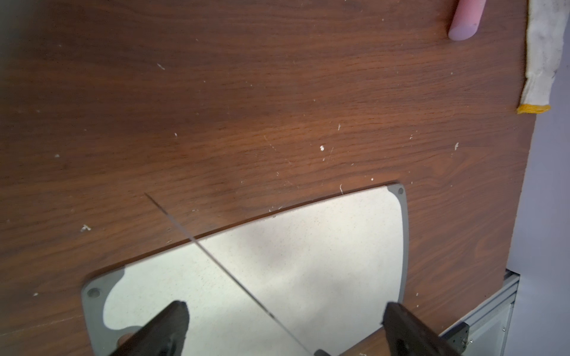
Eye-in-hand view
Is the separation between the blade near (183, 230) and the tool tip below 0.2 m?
yes

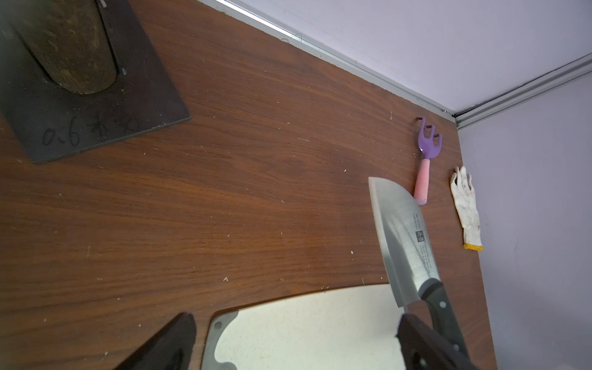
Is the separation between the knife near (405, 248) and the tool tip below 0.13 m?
no

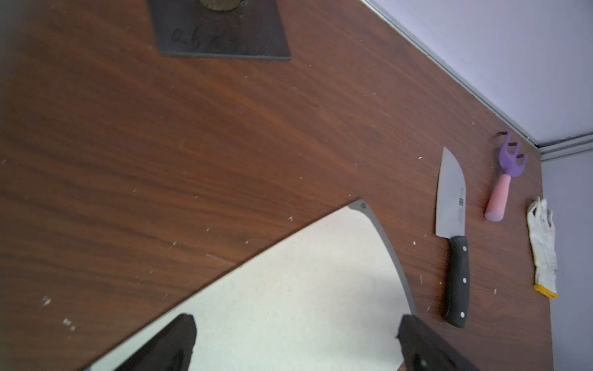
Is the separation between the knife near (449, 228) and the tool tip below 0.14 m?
no

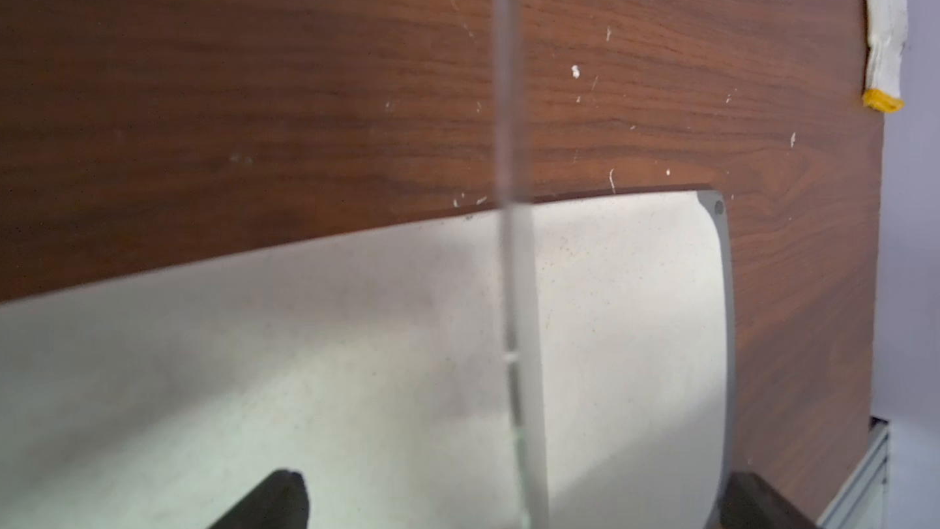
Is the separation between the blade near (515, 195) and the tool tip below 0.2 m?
yes

